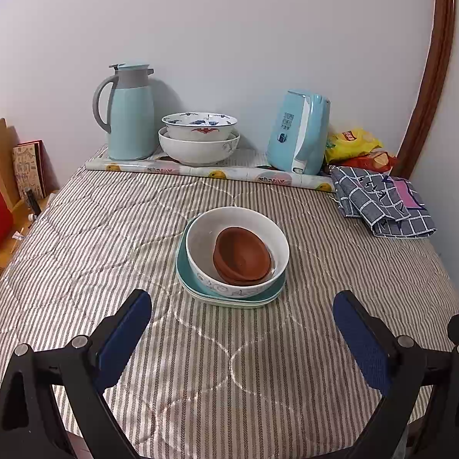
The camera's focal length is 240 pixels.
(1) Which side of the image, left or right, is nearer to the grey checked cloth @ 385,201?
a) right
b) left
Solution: a)
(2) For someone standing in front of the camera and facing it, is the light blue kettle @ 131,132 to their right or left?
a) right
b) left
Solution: a)
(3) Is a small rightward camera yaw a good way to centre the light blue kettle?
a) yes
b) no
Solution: b)
